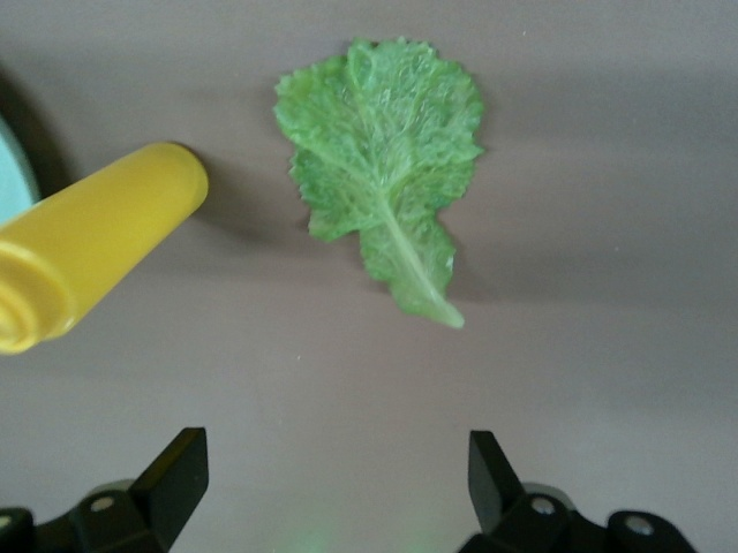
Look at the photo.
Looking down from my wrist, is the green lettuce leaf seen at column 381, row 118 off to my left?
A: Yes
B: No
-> B: No
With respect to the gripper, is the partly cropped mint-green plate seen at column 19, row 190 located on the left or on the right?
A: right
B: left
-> B: left
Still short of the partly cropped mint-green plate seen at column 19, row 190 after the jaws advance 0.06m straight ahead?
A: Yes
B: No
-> A: Yes
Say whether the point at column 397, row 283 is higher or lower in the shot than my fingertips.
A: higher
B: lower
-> A: higher
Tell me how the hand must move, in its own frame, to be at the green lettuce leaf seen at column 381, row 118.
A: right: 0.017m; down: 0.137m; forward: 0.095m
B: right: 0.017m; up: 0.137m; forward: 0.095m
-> B: right: 0.017m; up: 0.137m; forward: 0.095m
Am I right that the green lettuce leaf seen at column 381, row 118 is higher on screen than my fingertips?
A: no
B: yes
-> B: yes
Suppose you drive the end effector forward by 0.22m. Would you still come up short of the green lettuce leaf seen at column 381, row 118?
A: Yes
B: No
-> B: No
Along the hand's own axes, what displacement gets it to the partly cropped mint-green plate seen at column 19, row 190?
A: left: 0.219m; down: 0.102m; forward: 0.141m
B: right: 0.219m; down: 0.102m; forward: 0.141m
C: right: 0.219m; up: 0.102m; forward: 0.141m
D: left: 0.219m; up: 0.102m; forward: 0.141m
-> D: left: 0.219m; up: 0.102m; forward: 0.141m
